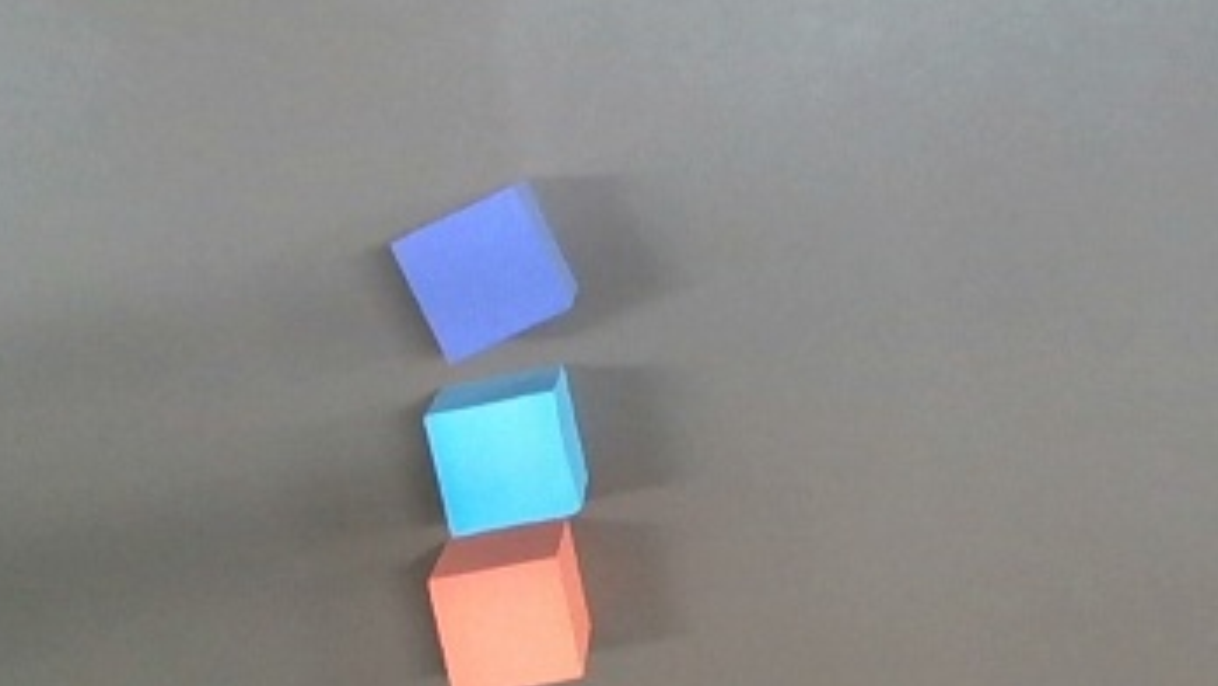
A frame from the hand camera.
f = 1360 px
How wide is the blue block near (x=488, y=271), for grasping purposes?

6.5 cm

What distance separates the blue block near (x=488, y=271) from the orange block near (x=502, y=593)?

15.2 cm

